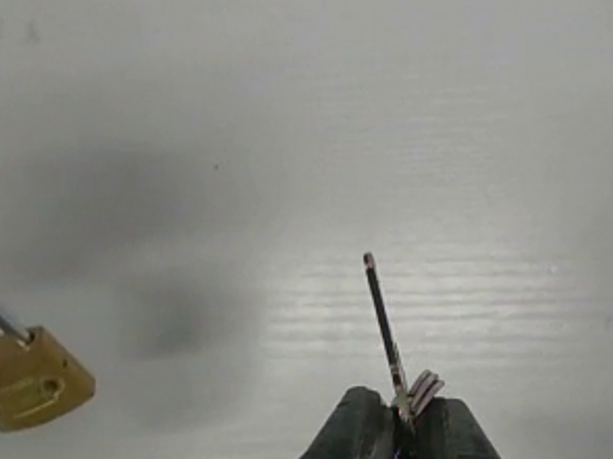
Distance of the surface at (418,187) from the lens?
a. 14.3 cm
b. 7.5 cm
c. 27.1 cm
c.
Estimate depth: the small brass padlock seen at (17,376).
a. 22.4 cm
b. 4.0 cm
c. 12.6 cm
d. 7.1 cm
a.
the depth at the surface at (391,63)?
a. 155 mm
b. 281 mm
b.
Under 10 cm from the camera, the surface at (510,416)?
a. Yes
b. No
b.
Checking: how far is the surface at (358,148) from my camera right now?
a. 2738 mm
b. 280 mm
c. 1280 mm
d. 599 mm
b.
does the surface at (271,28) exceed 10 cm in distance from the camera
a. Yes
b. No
a.
